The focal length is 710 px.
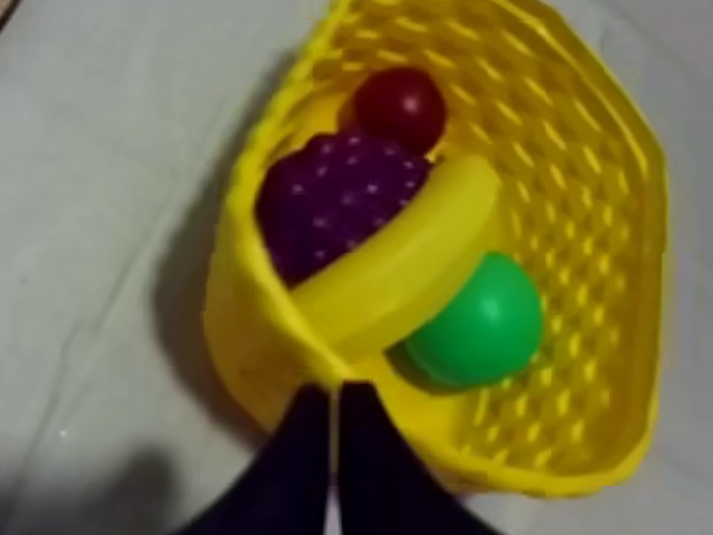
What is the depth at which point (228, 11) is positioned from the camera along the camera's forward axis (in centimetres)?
35.2

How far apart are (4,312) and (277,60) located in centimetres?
19.2

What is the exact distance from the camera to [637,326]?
284 mm

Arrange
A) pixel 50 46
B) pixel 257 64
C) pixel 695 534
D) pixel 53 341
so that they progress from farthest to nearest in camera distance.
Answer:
1. pixel 695 534
2. pixel 257 64
3. pixel 50 46
4. pixel 53 341

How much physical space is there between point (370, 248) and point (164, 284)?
0.087 m

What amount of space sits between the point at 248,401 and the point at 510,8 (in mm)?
213

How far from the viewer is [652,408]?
9.72 inches

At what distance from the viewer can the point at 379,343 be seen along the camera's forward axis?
0.871 ft

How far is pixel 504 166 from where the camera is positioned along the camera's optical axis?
0.376 metres

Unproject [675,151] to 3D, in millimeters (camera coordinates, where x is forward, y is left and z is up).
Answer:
(541, -266, 95)

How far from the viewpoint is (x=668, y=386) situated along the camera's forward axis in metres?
0.429

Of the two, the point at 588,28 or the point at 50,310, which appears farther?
the point at 588,28

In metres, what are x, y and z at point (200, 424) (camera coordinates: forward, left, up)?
(0.270, 0.061, -0.062)

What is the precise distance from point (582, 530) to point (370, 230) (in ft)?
0.683

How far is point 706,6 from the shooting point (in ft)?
1.812

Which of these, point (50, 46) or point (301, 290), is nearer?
point (301, 290)

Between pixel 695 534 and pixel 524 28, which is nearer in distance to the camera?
pixel 524 28

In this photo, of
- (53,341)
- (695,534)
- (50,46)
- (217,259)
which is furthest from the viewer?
(695,534)

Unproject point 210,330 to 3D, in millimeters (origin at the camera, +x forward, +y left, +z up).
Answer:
(257, 54, -23)

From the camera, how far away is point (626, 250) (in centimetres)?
31.8

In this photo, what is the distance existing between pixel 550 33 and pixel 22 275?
260 millimetres

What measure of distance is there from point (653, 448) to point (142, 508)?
12.14 inches

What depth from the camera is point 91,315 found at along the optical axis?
26.2cm
